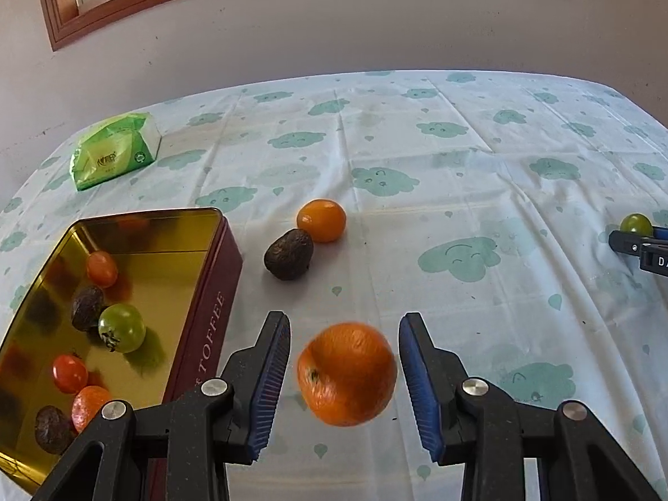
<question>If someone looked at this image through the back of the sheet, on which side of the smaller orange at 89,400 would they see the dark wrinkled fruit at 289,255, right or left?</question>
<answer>left</answer>
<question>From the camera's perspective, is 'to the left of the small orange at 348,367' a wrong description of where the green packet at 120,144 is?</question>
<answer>no</answer>
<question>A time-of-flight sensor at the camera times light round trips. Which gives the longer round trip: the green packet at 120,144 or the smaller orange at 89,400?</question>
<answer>the green packet</answer>
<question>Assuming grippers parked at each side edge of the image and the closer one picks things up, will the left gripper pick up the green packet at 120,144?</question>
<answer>yes</answer>
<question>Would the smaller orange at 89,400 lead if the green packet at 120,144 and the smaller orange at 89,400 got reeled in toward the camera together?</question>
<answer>yes</answer>
